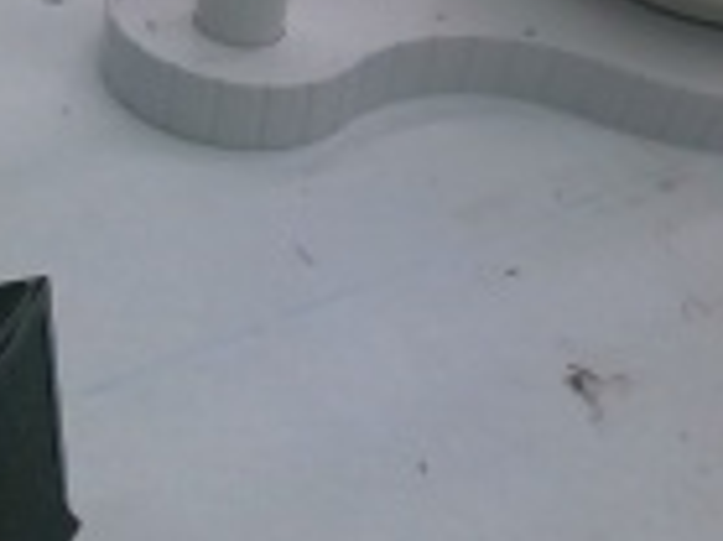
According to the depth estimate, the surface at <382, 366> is 204 mm from the camera.
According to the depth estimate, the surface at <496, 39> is 276 mm from the camera.
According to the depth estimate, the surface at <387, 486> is 184 mm from the camera.
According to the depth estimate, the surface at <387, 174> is 249 mm from the camera.
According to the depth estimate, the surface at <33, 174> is 224 mm from the camera.
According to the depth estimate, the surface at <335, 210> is 236 mm from the camera.
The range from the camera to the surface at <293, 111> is 245 mm.
